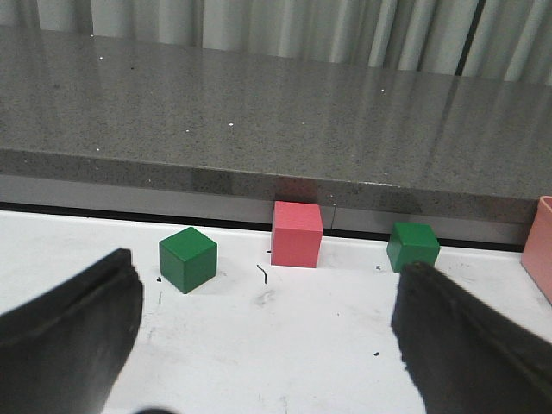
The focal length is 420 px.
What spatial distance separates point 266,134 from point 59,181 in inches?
11.68

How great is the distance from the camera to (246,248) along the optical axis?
0.564m

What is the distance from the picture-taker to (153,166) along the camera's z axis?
1.810 ft

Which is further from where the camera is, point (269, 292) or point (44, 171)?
point (44, 171)

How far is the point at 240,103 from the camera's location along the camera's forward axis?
0.768 metres

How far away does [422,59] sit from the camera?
114.3 cm

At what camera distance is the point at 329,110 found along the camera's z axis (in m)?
0.782

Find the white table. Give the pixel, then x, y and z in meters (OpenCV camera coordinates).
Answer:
(285, 344), at (0.009, 0.162, 0.439)

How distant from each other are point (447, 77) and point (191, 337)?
95.2 centimetres

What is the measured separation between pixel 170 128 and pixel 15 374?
0.601m

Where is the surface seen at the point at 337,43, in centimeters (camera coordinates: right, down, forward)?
(15.5, -36.8, 108.1)

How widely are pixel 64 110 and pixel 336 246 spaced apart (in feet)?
1.518

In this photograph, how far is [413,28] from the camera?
42.29 inches

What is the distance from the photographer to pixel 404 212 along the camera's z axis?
0.583m

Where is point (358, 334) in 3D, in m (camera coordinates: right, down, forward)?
(0.089, 0.159, 0.461)

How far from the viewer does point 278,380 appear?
40.3cm

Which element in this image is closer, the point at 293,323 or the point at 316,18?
the point at 293,323

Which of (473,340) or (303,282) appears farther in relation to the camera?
(303,282)
